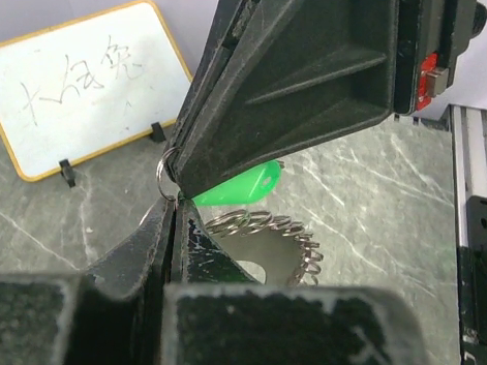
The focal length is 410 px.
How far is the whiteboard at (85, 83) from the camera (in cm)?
64.7
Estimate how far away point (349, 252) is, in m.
0.50
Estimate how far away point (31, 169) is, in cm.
57.4
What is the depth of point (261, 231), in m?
0.19
